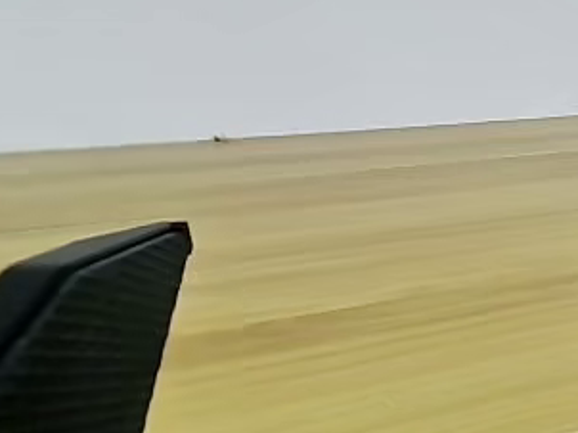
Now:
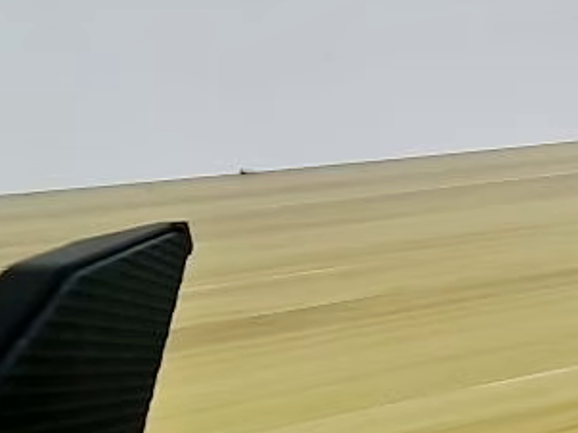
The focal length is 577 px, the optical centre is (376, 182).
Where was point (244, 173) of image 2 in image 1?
[218, 140]
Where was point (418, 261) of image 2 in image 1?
[434, 253]
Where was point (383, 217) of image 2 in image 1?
[384, 197]
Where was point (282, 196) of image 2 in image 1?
[264, 168]
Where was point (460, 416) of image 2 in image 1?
out of view
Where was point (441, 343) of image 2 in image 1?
[484, 365]
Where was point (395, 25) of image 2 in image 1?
out of view
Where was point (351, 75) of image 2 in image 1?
[340, 34]
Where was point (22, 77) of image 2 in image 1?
out of view
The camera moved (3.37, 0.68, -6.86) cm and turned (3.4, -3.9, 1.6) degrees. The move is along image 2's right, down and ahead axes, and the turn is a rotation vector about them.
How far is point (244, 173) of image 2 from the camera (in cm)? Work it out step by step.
In image 1: (218, 140)
Lens distortion: small
Without the rotation = (218, 140) rotated by (-3.4, 3.9, -1.6) degrees = (259, 179)
Disparity in x = 259 - 244 = 15 px
Pixels from centre = 259 - 376 = -117 px
Depth = (focal length · move right - pixels from centre · move ahead) / disparity = (577 · 3.37 - (-117) · (-6.86)) / 15 = (1944.49 - 802.62) / 15 = 1141.87 / 15 = 76.1 cm
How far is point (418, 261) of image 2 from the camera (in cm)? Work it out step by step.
In image 1: (434, 253)
Lens distortion: small
Without the rotation = (434, 253) rotated by (-3.4, 3.9, -1.6) degrees = (477, 287)
Disparity in x = 477 - 418 = 59 px
Pixels from centre = 477 - 376 = 101 px
Depth = (focal length · move right - pixels from centre · move ahead) / disparity = (577 · 3.37 - 101 · (-6.86)) / 59 = (1944.49 - (-692.86)) / 59 = 2637.35 / 59 = 44.7 cm
